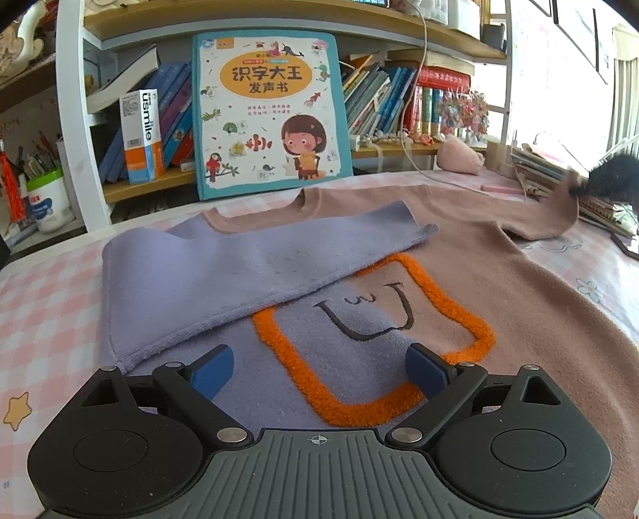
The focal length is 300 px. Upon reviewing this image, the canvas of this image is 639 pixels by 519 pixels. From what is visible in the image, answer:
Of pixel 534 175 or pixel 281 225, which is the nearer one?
pixel 281 225

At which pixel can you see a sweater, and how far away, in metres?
(459, 255), 0.261 metres

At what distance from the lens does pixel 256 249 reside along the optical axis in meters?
0.271

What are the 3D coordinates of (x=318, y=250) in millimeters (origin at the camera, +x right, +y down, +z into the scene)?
(-2, -21, 252)

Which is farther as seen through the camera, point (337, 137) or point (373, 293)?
point (337, 137)

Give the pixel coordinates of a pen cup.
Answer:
(46, 199)

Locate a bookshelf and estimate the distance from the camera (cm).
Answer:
[279,24], 41.1 cm

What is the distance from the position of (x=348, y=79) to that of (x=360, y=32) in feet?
0.477

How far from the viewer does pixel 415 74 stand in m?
0.555

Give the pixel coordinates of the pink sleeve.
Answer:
(555, 215)

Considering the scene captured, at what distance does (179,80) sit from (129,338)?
0.433 metres

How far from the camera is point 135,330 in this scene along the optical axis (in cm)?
17.0

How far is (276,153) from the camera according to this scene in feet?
1.376

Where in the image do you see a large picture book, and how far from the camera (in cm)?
[269, 107], 40.1 cm

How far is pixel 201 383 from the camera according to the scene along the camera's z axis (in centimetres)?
10.1

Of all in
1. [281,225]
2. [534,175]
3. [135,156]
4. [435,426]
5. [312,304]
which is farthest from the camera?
[534,175]

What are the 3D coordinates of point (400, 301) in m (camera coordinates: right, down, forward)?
(0.056, 0.018, 0.204)

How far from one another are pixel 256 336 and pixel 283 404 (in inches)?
1.98

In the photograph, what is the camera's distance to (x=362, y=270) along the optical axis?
0.236m

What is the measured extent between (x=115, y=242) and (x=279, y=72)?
1.168ft

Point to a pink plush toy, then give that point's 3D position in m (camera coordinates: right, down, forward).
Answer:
(459, 156), at (0.287, -0.248, 0.537)

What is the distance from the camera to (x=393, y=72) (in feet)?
1.770

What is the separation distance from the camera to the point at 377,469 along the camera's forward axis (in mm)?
49
